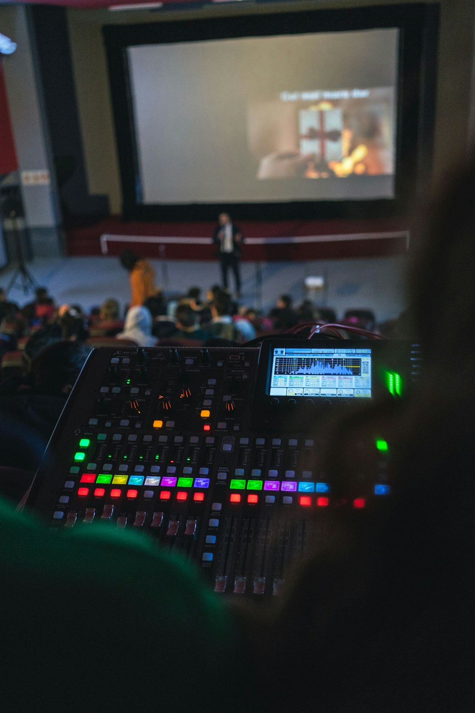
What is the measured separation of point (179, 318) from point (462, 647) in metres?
4.21

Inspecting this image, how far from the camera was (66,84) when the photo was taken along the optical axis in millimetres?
11148

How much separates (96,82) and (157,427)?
484 inches

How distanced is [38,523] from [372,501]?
56cm

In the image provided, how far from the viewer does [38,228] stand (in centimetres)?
1084

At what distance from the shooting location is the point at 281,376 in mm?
1172

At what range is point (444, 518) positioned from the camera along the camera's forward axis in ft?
2.28

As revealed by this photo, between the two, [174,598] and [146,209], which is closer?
[174,598]

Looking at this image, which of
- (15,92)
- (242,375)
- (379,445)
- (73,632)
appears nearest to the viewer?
(73,632)

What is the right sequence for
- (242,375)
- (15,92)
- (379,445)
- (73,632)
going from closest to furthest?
(73,632)
(379,445)
(242,375)
(15,92)

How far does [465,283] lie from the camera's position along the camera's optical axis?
1.82 feet

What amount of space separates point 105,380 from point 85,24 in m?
12.1

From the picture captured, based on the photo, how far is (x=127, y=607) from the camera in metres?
0.50

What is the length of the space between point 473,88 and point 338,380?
1065 centimetres

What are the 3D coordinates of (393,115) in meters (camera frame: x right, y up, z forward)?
(2.76, 4.25, 10.74)

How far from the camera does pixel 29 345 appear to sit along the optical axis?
296 cm

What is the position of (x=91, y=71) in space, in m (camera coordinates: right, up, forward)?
(-2.81, 5.50, 11.72)

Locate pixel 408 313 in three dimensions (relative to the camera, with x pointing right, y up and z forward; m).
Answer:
(0.17, 0.04, 0.59)

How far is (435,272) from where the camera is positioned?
0.56m

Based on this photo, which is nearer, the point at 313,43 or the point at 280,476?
the point at 280,476

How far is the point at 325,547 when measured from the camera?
31.5 inches

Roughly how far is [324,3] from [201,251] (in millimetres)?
4670
